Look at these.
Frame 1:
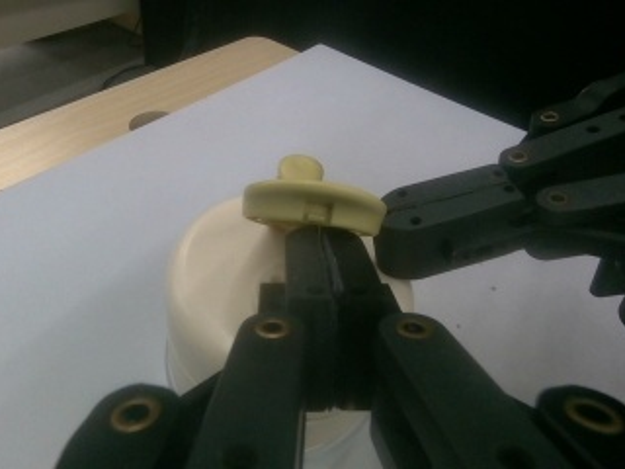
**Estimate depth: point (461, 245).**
11.9 centimetres

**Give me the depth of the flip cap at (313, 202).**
9.3 centimetres

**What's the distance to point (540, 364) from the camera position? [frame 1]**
26.4 centimetres

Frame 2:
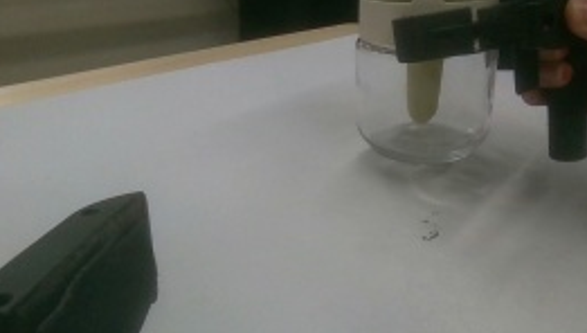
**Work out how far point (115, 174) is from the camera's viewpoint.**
30.7 centimetres

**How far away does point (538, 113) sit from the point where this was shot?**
43.0 centimetres

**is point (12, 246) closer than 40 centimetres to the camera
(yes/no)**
yes

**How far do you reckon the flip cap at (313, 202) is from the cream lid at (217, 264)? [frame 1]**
4.7 centimetres

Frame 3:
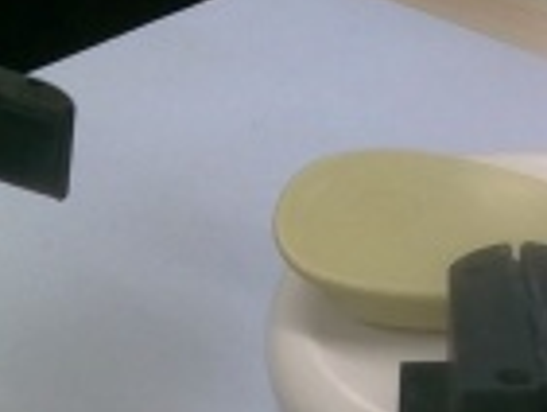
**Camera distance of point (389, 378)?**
9.5 centimetres

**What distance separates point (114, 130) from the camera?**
43.6 centimetres

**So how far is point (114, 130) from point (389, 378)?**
35.6 centimetres

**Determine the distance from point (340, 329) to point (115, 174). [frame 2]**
17.7 centimetres

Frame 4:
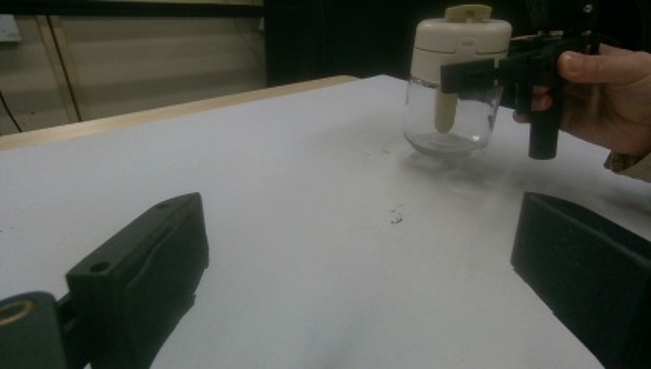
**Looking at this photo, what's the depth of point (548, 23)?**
28.0 centimetres

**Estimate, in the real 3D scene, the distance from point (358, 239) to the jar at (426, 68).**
16.2 centimetres

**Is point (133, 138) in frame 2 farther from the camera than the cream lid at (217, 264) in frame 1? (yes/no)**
yes

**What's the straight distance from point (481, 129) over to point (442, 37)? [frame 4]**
8.8 centimetres

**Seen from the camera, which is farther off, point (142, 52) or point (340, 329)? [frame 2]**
point (142, 52)

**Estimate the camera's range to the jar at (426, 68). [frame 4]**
29.2 centimetres

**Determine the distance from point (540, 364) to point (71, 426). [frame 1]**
26.1 centimetres

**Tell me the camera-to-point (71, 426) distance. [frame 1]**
19.1 centimetres

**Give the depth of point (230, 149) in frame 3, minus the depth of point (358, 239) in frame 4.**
15.4 centimetres

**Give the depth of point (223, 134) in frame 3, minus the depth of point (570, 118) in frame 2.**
12.9 centimetres

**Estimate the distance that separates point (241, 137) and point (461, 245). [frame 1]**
29.0 centimetres

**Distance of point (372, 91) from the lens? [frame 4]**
59.7 centimetres

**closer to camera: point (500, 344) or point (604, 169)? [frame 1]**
point (604, 169)

